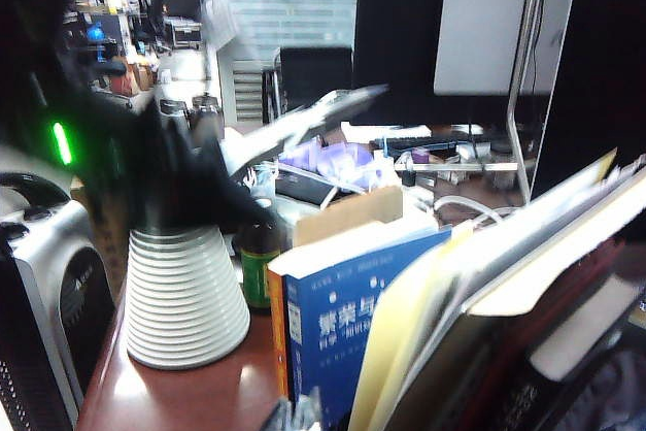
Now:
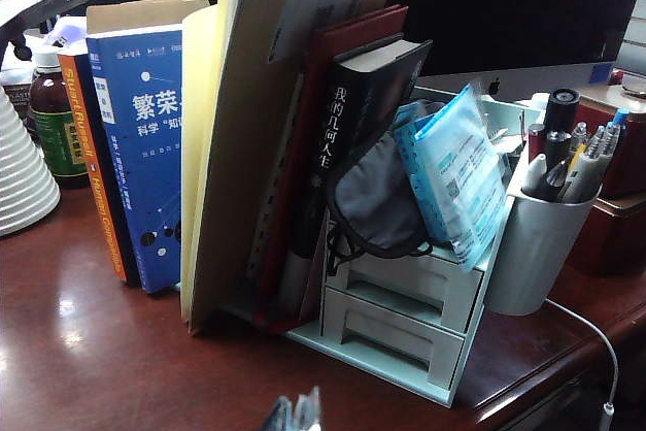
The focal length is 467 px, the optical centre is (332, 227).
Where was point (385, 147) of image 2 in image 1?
[576, 420]
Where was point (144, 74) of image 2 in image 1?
[332, 296]
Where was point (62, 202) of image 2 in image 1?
[249, 334]
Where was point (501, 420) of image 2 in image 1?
out of view
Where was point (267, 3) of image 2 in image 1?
[457, 343]
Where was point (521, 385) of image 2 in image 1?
out of view
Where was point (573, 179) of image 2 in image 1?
out of view
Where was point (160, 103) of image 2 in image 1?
[341, 318]
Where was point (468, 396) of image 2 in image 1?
out of view
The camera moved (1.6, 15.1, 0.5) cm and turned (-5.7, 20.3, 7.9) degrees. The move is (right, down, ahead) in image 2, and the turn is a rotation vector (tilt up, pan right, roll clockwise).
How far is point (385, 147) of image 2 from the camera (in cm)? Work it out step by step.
In image 1: (576, 420)
Lens distortion: small
Corrected for the turn = (576, 420) rotated by (5.7, -20.3, -7.9) degrees = (405, 330)
Shift in y = 330 − 147 = 183 px
Pixels from centre = 330 − 227 = 103 px
Depth = (focal length × move down − pixels from centre × move ahead) / shift = (467 × 15.1 − 103 × 0.5) / 183 = (7051.7 − 51.5) / 183 = 7000.2 / 183 = 38.3 cm
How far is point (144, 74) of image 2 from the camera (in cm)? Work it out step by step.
In image 1: (332, 296)
Lens distortion: small
Corrected for the turn = (332, 296) rotated by (5.7, -20.3, -7.9) degrees = (168, 263)
Shift in y = 263 − 74 = 189 px
Pixels from centre = 263 − 227 = 36 px
Depth = (focal length × move down − pixels from centre × move ahead) / shift = (467 × 15.1 − 36 × 0.5) / 189 = (7051.7 − 18) / 189 = 7033.7 / 189 = 37.2 cm
